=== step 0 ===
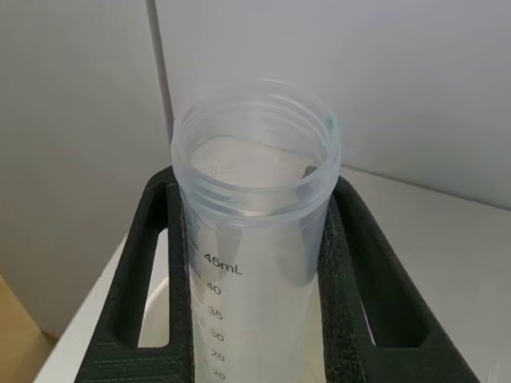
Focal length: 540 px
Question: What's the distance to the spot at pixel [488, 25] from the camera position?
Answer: about 24.8 centimeters

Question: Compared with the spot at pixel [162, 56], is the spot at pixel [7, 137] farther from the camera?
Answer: yes

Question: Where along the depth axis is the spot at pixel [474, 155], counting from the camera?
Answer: about 30.6 centimeters

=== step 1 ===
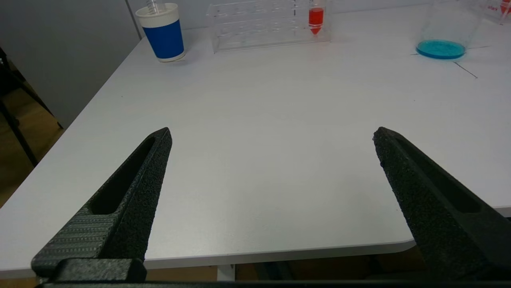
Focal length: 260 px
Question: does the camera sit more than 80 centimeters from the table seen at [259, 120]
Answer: no

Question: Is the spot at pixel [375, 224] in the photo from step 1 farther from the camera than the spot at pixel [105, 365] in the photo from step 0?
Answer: yes

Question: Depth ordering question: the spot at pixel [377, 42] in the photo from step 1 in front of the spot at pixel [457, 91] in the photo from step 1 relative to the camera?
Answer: no

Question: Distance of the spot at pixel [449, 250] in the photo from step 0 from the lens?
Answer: about 30.6 centimeters

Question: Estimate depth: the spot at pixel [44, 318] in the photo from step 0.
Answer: about 101.3 centimeters

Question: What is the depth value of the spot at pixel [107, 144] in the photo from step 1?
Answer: about 34.9 centimeters

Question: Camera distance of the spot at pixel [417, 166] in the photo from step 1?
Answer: about 9.1 centimeters

